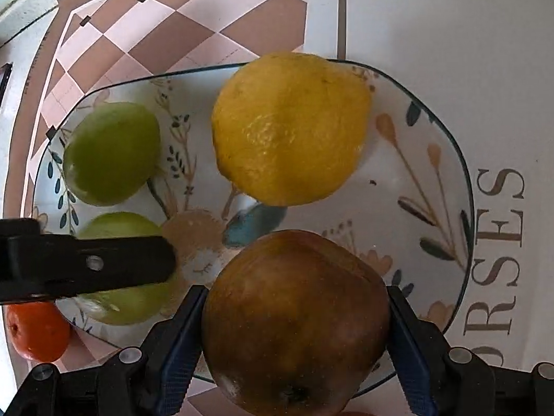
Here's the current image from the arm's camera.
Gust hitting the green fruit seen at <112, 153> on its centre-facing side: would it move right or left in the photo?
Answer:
Left
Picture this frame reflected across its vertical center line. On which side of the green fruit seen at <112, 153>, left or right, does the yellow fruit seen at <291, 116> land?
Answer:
Left
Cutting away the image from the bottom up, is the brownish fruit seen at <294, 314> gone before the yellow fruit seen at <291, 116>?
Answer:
Yes
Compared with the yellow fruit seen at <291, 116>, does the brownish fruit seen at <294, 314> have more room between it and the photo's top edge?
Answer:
Yes
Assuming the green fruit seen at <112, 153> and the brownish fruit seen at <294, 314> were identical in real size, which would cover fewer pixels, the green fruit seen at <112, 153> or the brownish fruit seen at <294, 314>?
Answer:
The green fruit
